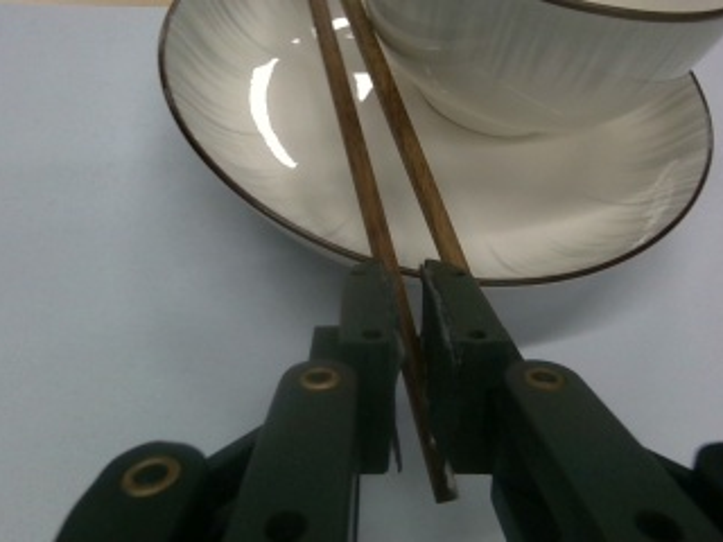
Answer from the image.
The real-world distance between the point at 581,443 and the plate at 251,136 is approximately 5.5 inches.
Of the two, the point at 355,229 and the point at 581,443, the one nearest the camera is the point at 581,443.
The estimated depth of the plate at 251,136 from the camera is 6.4 inches.
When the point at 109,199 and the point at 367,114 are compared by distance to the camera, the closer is the point at 109,199.
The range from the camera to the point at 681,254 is 6.8 inches.
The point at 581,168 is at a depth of 6.9 inches.
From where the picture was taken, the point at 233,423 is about 4.9 inches away.
